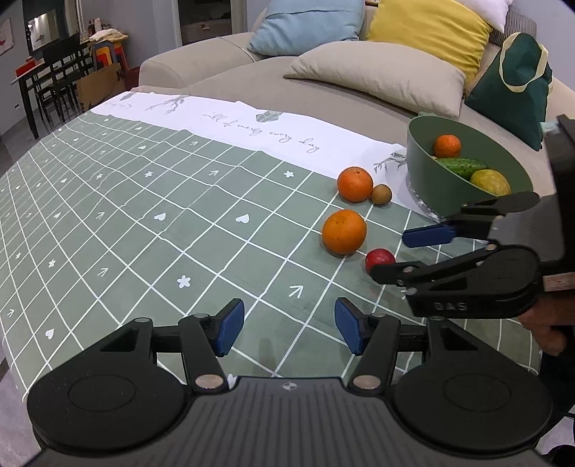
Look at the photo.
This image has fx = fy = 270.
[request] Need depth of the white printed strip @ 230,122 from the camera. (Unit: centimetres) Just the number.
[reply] 46.9
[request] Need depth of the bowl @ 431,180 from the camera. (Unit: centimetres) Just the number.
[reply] 26.6
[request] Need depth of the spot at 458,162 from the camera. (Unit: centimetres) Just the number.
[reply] 31.7
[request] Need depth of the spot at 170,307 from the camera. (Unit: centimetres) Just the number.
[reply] 22.6
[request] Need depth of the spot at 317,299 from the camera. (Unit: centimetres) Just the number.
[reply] 23.6
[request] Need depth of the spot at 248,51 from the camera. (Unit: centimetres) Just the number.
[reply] 87.5
